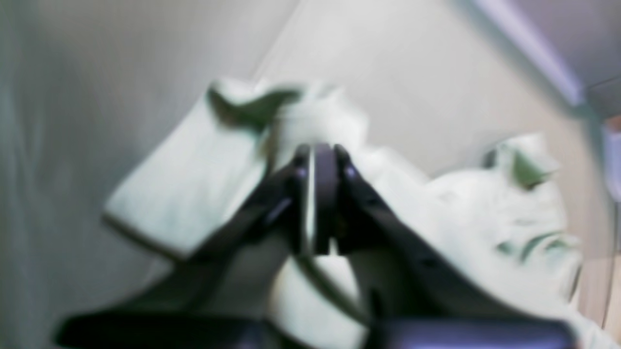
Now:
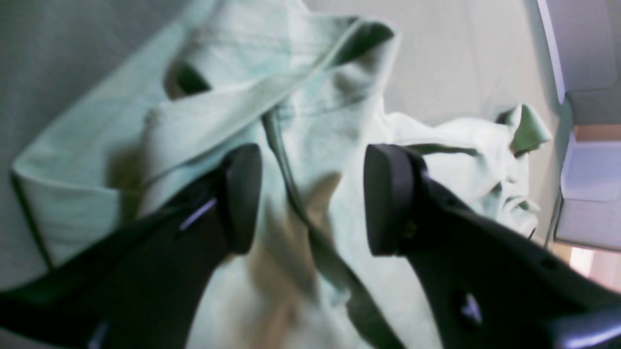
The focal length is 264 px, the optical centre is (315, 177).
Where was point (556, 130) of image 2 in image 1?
[582, 134]
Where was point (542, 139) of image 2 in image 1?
[541, 173]
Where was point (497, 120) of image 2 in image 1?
[483, 163]
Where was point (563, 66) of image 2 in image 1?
[568, 65]
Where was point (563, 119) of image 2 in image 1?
[588, 119]
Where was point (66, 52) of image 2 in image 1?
[31, 290]
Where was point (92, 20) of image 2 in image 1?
[47, 259]
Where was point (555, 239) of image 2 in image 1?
out of view
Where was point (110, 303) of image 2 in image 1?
on the gripper
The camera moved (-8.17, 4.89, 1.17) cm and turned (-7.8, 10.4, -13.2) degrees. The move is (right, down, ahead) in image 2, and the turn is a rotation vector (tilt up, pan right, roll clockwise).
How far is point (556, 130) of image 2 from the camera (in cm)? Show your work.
Same point in image 1: (582, 134)
Lens distortion: small
Corrected for the turn = (582, 134) rotated by (7.8, -10.4, 13.2) degrees = (508, 155)
Disparity in x = 508 - 556 = -48 px
Pixels from centre = 508 - 315 = 193 px
Depth = (focal length * move right - pixels from centre * move ahead) / disparity = (264 * (-8.17) - 193 * 1.17) / (-48) = (-2156.88 - 225.81) / (-48) = -2382.69 / (-48) = 49.6 cm
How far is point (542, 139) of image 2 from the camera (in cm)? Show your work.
Same point in image 1: (541, 173)
Lens distortion: small
Corrected for the turn = (541, 173) rotated by (7.8, -10.4, 13.2) degrees = (468, 180)
Disparity in x = 468 - 542 = -74 px
Pixels from centre = 468 - 315 = 153 px
Depth = (focal length * move right - pixels from centre * move ahead) / disparity = (264 * (-8.17) - 153 * 1.17) / (-74) = (-2156.88 - 179.01) / (-74) = -2335.89 / (-74) = 31.6 cm
